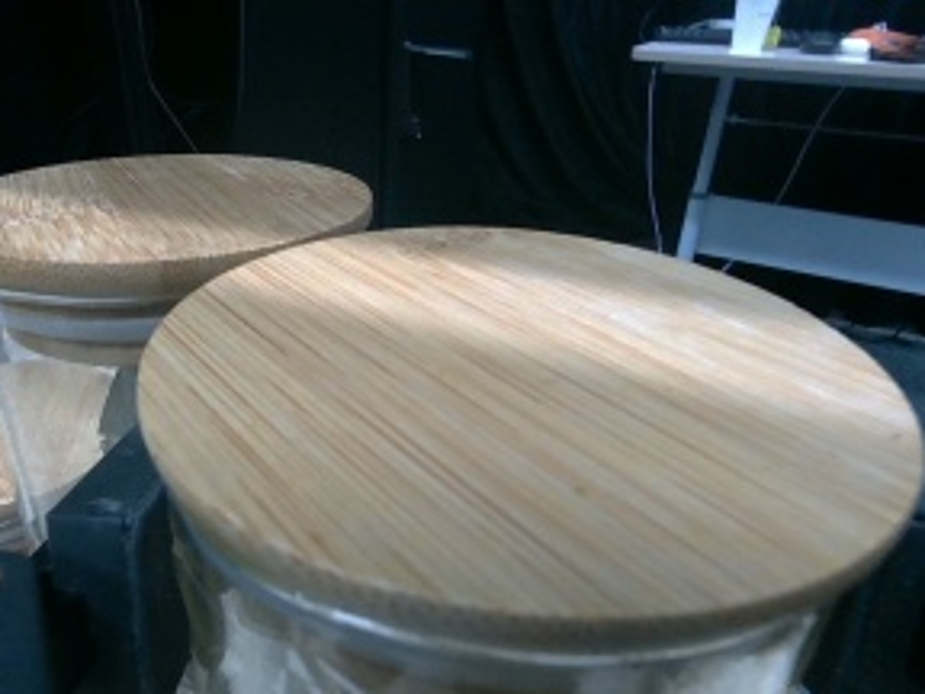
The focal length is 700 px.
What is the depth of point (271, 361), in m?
0.073
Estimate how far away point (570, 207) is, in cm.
199.5
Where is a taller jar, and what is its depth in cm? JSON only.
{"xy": [75, 245], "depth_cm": 9.3}
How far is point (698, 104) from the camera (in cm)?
168.0
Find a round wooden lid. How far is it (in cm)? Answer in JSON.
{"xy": [509, 438], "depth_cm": 6.4}
